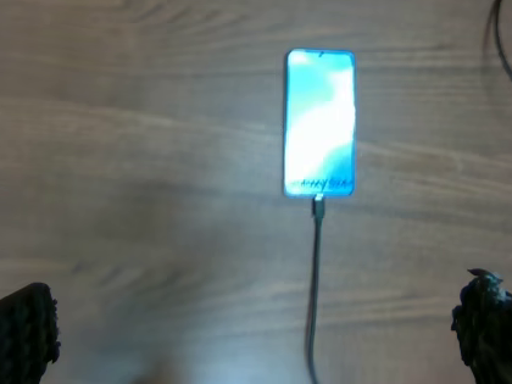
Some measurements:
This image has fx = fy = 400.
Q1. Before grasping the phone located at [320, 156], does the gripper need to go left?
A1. no

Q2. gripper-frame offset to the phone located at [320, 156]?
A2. right 79 millimetres, down 107 millimetres and forward 316 millimetres

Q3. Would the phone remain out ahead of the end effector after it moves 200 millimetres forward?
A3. yes

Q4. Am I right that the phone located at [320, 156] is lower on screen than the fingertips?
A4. no

